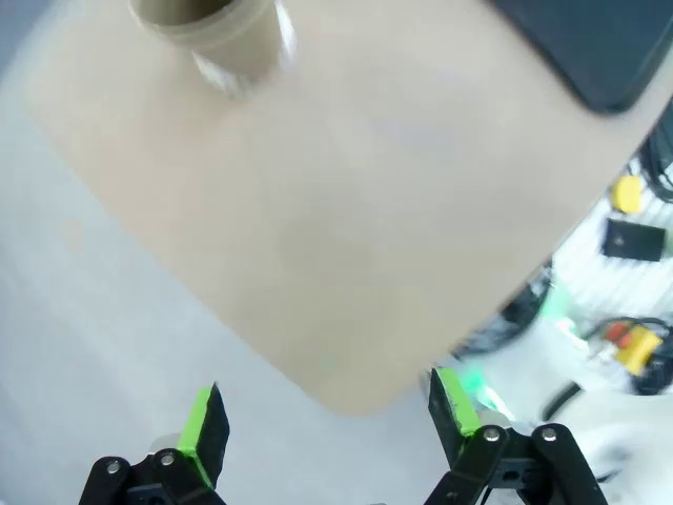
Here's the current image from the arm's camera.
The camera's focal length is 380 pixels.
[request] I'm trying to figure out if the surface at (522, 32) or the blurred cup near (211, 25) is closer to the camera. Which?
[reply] The blurred cup near (211, 25)
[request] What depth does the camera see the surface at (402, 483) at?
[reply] Roughly 124.0 cm
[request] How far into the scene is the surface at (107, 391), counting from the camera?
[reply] Roughly 114.2 cm
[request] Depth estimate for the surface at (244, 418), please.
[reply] Roughly 115.8 cm
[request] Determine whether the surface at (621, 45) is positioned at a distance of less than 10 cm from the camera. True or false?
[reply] False
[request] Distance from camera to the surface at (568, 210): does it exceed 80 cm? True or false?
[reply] False
